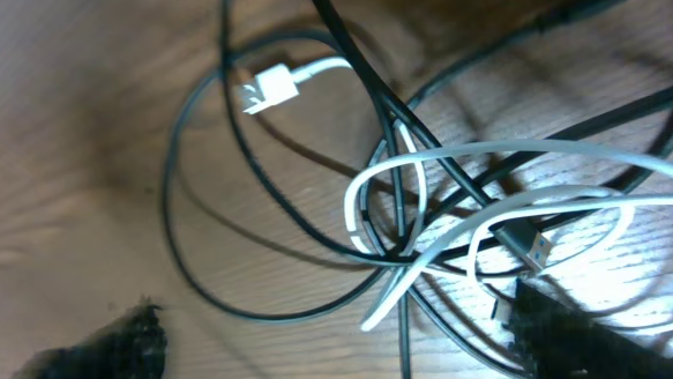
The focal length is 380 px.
How do point (102, 112) and point (526, 154) compare, which is closer to the camera? Point (526, 154) is closer.
point (135, 31) further than 150 millimetres from cam
(yes/no) Yes
Depth to point (222, 134), please. It's roughly 200 millimetres from the lens.
I want to know how far point (645, 290) is from the camera. 154 millimetres from the camera.
Which is closer: point (244, 136), point (637, 212)? I'd say point (637, 212).
